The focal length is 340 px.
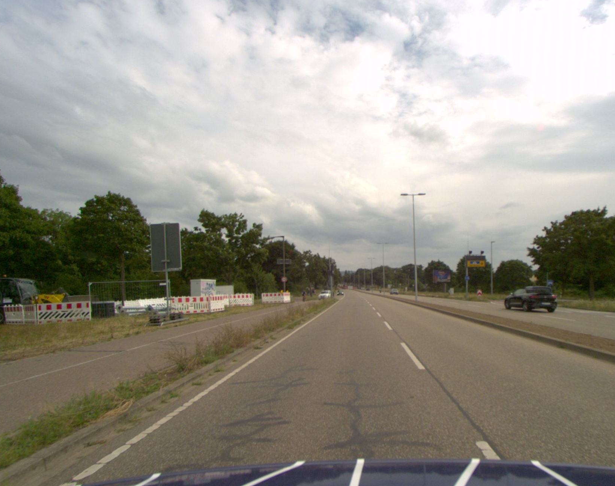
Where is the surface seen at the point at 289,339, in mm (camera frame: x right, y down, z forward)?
(-525, 3229, 11223)

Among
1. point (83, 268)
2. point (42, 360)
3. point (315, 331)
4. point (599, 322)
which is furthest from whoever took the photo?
point (83, 268)

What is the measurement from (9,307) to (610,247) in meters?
53.3

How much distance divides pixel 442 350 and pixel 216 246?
37.3 meters

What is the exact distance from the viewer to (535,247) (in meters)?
46.0

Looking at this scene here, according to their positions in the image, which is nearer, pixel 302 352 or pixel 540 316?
pixel 302 352

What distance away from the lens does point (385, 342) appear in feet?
32.6

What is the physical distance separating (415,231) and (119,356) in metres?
27.4

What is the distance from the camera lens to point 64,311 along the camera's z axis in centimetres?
1788

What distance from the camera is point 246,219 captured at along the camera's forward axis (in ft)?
155

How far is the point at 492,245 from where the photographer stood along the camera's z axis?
48.2 metres

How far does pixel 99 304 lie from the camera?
60.7 feet

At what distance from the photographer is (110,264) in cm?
4915

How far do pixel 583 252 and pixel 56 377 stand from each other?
176 feet

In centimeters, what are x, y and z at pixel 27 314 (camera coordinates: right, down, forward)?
(-1346, 368, 1882)

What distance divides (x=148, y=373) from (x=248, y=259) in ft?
141

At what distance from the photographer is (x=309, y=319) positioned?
60.7 ft

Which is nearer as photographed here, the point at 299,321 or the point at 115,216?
the point at 299,321

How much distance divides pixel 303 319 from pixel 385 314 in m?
6.36

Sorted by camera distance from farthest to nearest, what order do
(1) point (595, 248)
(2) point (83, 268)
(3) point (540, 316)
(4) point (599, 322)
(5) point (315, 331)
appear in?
1. (2) point (83, 268)
2. (1) point (595, 248)
3. (3) point (540, 316)
4. (4) point (599, 322)
5. (5) point (315, 331)

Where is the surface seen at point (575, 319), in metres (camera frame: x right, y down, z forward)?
(14.47, 4.00, 15.95)

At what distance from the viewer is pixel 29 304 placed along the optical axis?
69.5 feet

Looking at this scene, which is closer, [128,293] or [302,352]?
[302,352]
